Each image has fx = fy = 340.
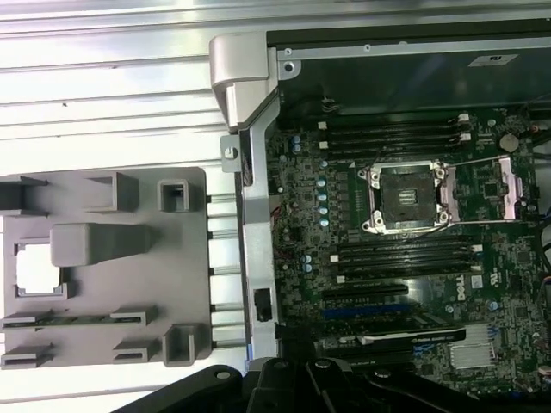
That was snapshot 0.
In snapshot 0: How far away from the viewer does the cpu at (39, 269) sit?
~34.8 cm
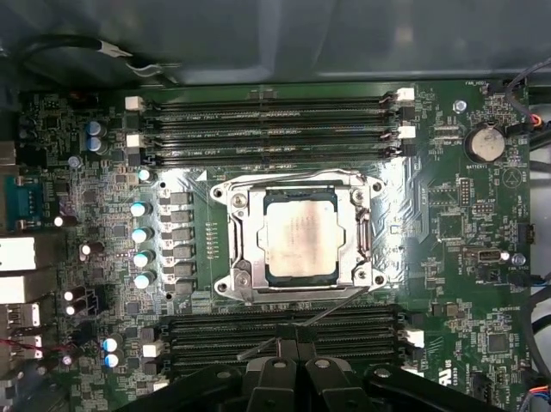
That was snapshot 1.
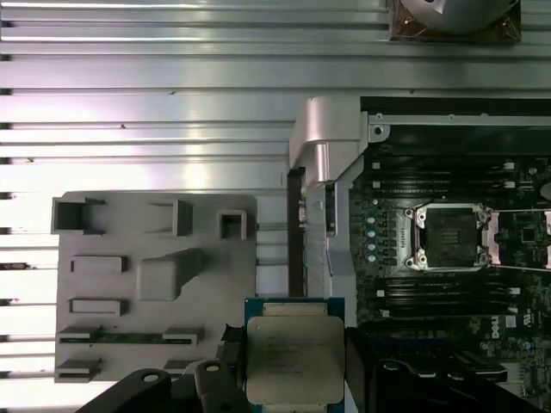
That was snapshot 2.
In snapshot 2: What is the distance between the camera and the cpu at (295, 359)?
~14.8 cm
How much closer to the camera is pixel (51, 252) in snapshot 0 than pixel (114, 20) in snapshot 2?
16.6 cm
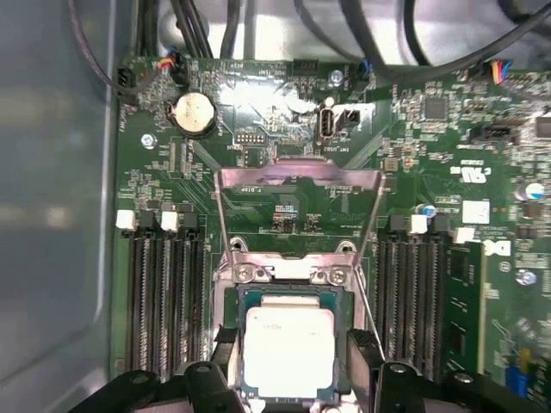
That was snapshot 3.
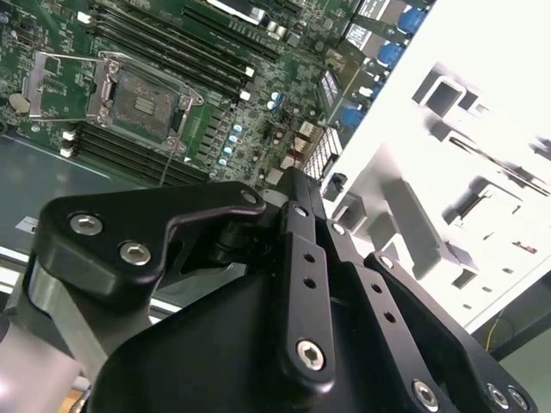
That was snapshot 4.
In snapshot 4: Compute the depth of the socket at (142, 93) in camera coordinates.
~32.8 cm
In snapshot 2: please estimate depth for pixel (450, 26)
~39.1 cm
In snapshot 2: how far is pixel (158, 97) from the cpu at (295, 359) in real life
~34.5 cm
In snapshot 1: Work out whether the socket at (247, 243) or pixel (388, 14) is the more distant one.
The socket at (247, 243)
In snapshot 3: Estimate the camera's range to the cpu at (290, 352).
~16.6 cm
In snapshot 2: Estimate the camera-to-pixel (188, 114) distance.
~39.3 cm
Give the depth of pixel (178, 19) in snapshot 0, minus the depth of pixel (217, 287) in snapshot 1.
18.1 cm
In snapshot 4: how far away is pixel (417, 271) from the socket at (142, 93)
~29.9 cm
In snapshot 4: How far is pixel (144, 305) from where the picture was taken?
~7.4 cm
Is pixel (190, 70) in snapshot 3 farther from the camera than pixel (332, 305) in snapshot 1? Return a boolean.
False
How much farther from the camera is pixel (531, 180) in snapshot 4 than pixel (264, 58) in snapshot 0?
14.2 cm
